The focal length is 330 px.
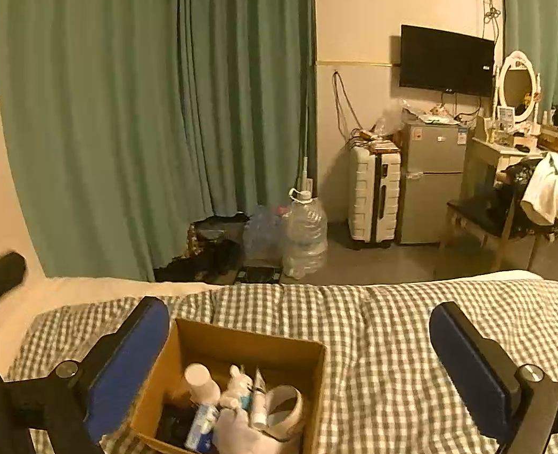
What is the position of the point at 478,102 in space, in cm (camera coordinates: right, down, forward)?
(142.1, -87.4, 189.3)

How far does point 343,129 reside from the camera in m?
2.109

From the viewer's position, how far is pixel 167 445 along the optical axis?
0.297 metres

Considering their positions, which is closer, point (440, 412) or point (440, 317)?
point (440, 317)

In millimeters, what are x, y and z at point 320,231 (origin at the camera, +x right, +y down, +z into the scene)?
(230, 26, 1801)

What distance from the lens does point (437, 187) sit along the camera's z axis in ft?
5.994

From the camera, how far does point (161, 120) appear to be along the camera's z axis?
1740mm

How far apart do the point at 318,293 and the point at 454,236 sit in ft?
5.833

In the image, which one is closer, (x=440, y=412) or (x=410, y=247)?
(x=440, y=412)

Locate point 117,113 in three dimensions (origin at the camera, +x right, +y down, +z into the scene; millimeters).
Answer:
(-727, -488, 1272)

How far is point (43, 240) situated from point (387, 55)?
6.959 feet

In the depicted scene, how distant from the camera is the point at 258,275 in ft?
6.171

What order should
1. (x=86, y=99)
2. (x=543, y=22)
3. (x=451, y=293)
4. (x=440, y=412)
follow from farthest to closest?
(x=543, y=22)
(x=86, y=99)
(x=451, y=293)
(x=440, y=412)

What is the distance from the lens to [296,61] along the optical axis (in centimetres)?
192.0

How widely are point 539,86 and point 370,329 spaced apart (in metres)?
2.398

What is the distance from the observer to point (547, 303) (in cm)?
53.6

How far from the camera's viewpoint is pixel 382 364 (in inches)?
18.91

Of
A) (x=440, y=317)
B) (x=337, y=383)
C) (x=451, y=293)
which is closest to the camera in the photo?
(x=440, y=317)

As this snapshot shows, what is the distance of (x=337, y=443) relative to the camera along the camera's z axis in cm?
38.7

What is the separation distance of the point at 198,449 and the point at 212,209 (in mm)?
2175

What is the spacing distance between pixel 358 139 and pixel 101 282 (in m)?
1.676

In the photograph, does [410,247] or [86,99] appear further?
[410,247]

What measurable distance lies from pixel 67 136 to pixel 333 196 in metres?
1.792
